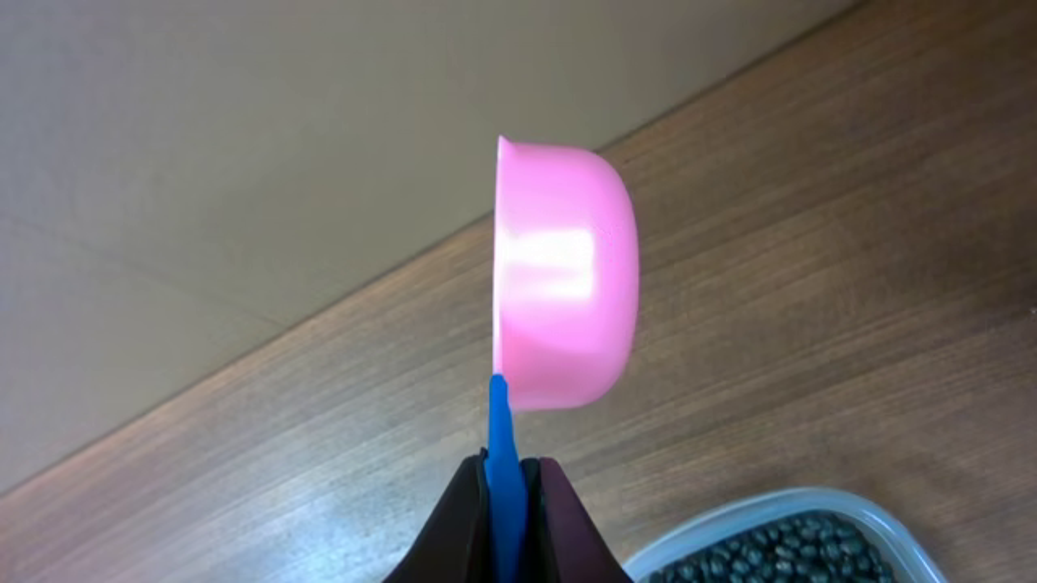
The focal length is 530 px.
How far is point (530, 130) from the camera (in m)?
0.41
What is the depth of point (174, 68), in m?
0.27
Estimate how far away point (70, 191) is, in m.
0.31
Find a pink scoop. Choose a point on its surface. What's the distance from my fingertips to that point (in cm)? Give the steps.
Where the fingertips would meet: pixel (512, 483), depth ≈ 9.5 cm
Pink scoop: pixel (563, 219), depth ≈ 11.0 cm
Ahead = object depth − fingertip depth = 11.0 − 9.5 = 1.5 cm
Right of the fingertips ≈ 1.1 cm
Down from the fingertips ≈ -5.0 cm
Total distance = √(ahead² + right² + down²) = √(1.5² + 1.1² + (-5.0)²) = 5.3 cm
